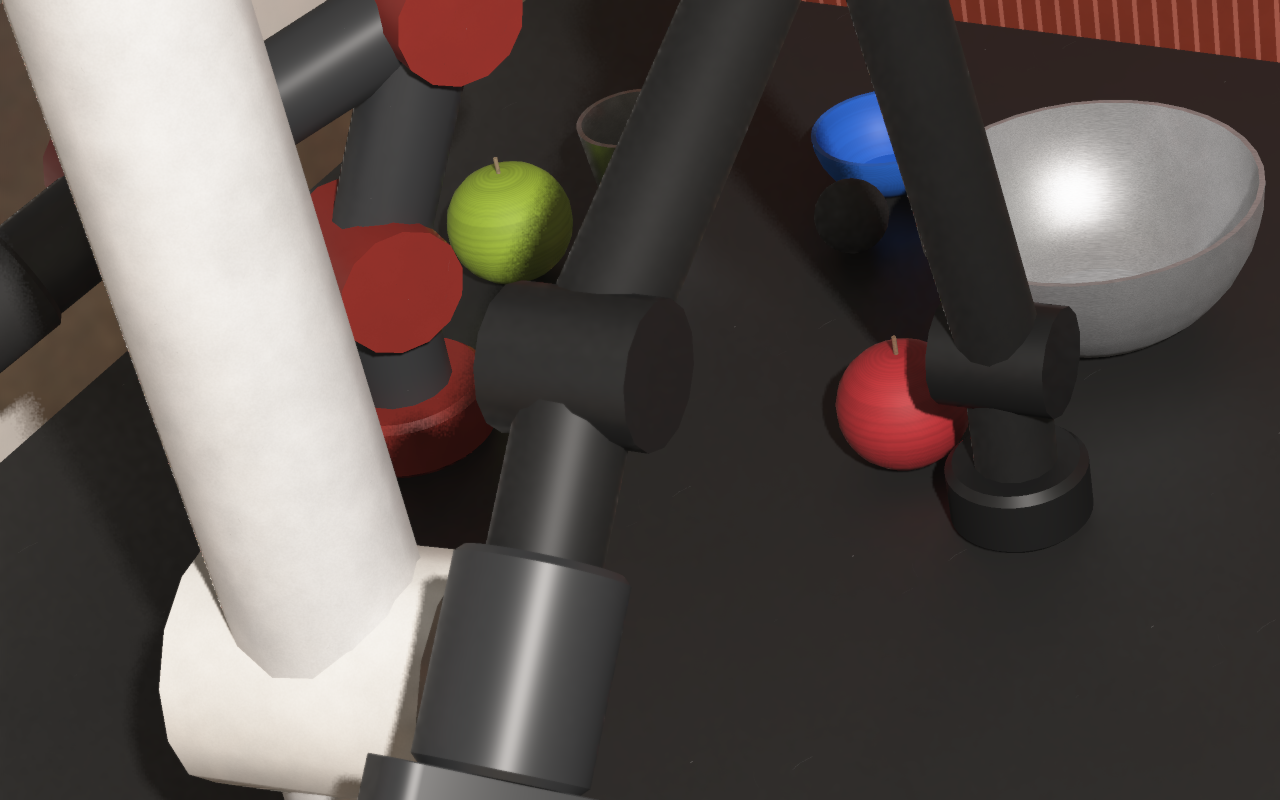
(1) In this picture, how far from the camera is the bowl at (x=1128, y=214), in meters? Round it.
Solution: About 1.7 meters
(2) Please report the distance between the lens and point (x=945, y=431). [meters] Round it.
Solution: About 1.5 meters
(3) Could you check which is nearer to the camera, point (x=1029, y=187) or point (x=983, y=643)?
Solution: Point (x=983, y=643)
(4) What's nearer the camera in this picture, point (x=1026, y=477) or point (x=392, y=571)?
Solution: Point (x=392, y=571)
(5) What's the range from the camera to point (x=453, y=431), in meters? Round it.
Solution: About 1.6 meters
